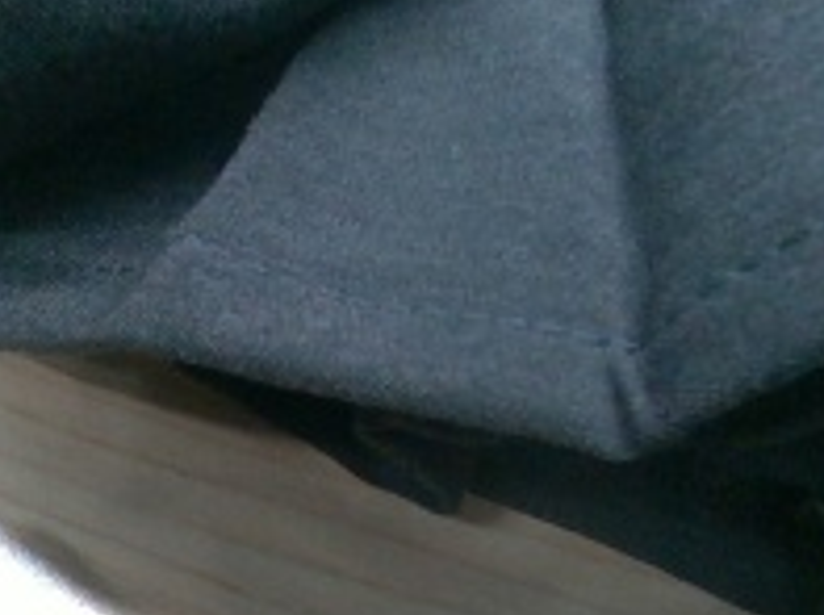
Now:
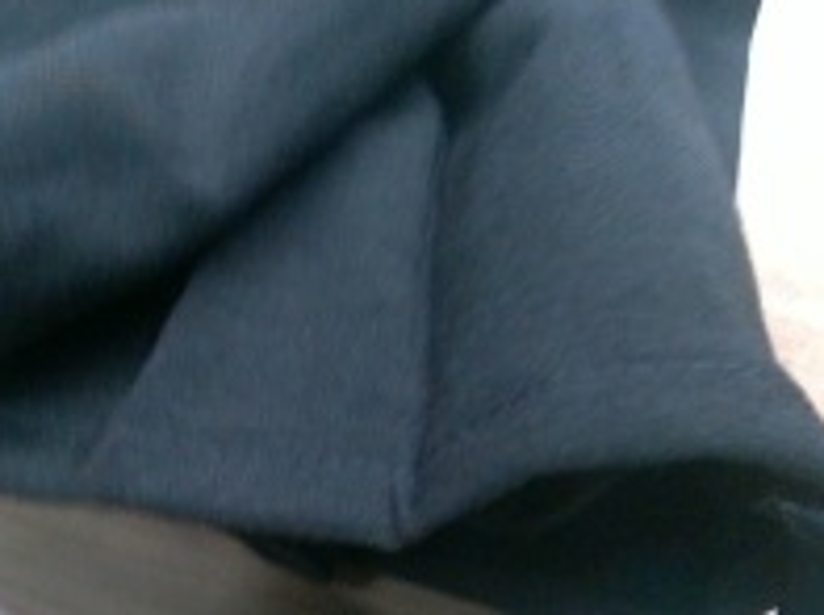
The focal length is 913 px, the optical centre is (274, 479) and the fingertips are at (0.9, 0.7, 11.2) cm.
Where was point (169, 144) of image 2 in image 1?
out of view
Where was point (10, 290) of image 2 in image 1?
[32, 59]
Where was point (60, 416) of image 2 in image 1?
[97, 237]
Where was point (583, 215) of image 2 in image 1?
out of view
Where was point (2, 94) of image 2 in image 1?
out of view
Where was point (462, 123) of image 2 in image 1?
out of view
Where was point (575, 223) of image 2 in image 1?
out of view
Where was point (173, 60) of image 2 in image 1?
out of view
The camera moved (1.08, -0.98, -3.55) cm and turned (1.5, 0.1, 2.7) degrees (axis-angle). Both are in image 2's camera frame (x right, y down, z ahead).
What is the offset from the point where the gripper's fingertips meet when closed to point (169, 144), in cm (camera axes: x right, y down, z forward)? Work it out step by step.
Match in image 1: out of view, so can't triangulate
Depth by eye ≈ 11.3 cm
Right of the camera = (x - centre x) * depth / focal length = (169 - 274) * 11.3 / 913 = -1.3 cm
Down from the camera = (y - centre y) * depth / focal length = (144 - 479) * 11.3 / 913 = -4.1 cm
Offset = (right, down, depth) - fingertips = (-1.3, -4.1, 11.3) - (0.9, 0.7, 11.2) = (-2.2, -4.8, 0.1) cm
If I closed now, would that point be between the fingertips? no
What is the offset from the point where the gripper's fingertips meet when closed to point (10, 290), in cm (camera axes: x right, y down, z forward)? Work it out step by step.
Match in image 1: (32, 59)
Lens distortion: small
Without the rotation = (32, 59) rotated by (-1.5, -0.1, -2.7) degrees = (14, 99)
Disparity in y = 99 - 290 = -191 px
Pixels from centre = 99 - 479 = -380 px
Depth = (focal length * move down - pixels from centre * move ahead) / disparity = (913 * (-0.98) - (-380) * (-3.55)) / (-191) = (-894.74 - 1349) / (-191) = -2243.74 / (-191) = 11.7 cm
Right of the camera = (x - centre x) * depth / focal length = (10 - 274) * 11.7 / 913 = -3.4 cm
Down from the camera = (y - centre y) * depth / focal length = (290 - 479) * 11.7 / 913 = -2.4 cm
Offset = (right, down, depth) - fingertips = (-3.4, -2.4, 11.7) - (0.9, 0.7, 11.2) = (-4.3, -3.1, 0.5) cm
If I closed now, would that point be between the fingertips? no
